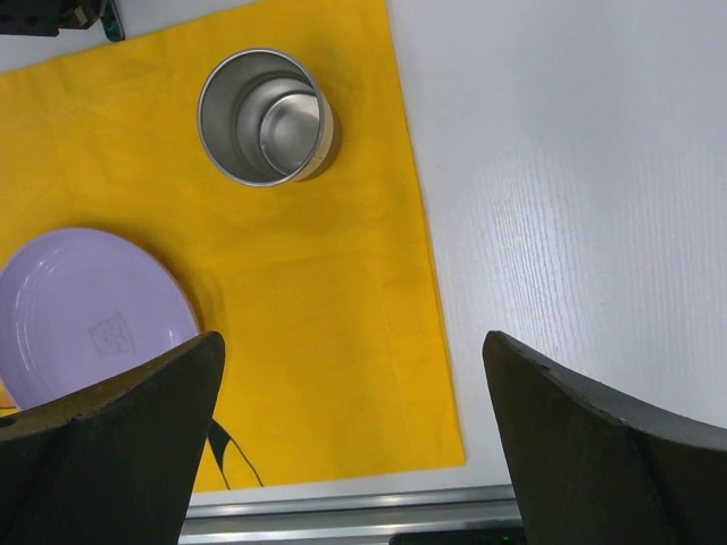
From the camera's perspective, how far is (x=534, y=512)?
4.22 inches

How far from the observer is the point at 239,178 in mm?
268

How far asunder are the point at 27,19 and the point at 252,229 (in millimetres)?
191

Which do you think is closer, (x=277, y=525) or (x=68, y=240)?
(x=68, y=240)

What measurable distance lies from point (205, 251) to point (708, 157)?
0.373m

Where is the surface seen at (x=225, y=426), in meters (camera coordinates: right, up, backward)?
(-0.121, -0.132, -0.389)

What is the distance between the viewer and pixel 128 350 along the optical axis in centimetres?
38.7

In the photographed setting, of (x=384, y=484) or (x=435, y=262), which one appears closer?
(x=435, y=262)

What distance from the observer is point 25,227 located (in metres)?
0.384

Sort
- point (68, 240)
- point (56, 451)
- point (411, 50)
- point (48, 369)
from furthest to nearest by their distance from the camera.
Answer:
point (48, 369) → point (68, 240) → point (411, 50) → point (56, 451)

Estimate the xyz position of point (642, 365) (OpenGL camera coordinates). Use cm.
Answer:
(20.8, -6.6, -32.8)

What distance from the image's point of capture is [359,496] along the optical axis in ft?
1.265

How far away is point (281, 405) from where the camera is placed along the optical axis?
377 mm

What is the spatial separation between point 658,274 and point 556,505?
282mm

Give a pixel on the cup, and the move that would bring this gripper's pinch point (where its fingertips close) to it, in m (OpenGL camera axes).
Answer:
(267, 114), offset (-0.066, 0.139, -0.175)

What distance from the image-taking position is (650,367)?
12.89 inches

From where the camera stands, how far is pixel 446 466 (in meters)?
0.364

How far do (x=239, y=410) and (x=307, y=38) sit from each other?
0.997ft
